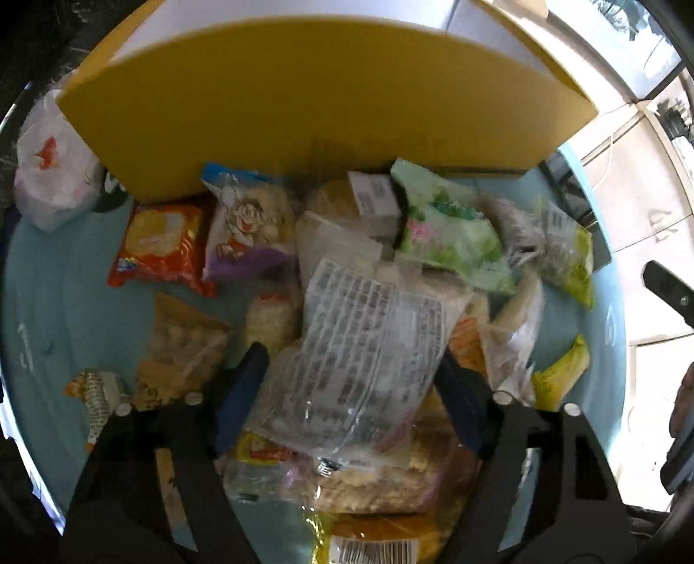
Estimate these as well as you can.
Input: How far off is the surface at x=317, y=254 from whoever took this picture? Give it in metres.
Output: 0.096 m.
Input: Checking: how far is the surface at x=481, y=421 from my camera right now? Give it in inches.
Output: 2.6 in.
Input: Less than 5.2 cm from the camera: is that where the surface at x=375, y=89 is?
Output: Nope.
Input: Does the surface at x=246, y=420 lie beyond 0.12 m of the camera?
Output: Nope.
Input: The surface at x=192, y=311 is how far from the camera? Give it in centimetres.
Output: 12.7 cm.
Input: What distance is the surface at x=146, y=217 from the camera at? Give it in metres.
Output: 0.119 m.
